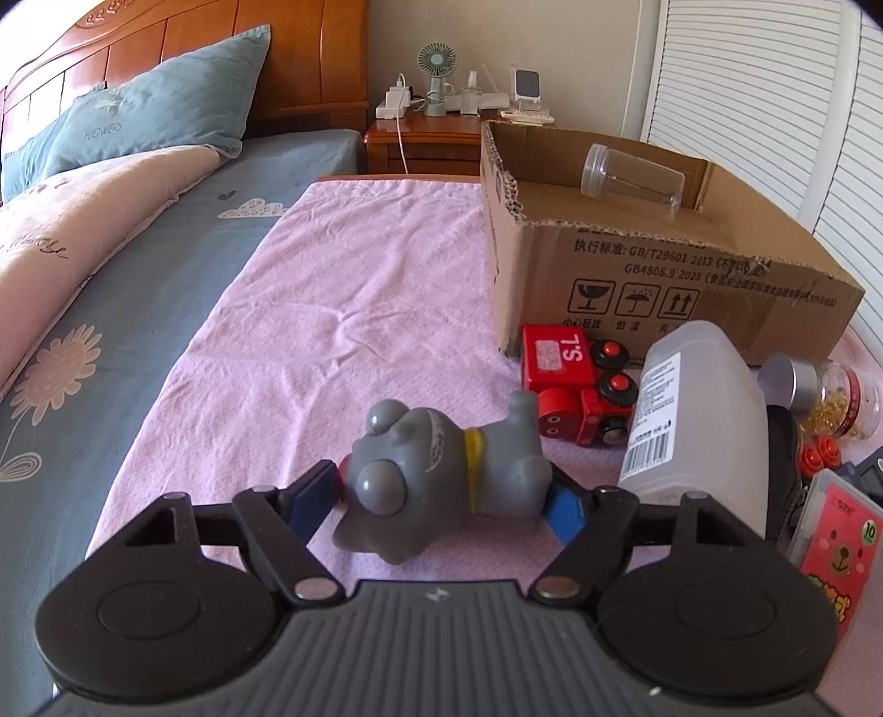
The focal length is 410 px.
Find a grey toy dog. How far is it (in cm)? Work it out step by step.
Location: (415, 474)
Edge pixels: (344, 484), (552, 471)
Span in pixels = √((552 − 344)² + (484 − 471)²) = 208 px
Real span ≈ 6.5 cm
Distance = focal length × real span / span in pixels = 410 × 6.5 / 208 = 12.8 cm
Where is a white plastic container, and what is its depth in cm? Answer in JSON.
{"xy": [700, 412], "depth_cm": 11.7}
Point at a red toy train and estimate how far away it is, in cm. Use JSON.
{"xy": [580, 384], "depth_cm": 16.1}
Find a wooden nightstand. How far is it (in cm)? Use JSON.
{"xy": [440, 145], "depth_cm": 79.0}
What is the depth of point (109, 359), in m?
0.321
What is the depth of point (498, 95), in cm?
96.6
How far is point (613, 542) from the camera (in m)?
0.072
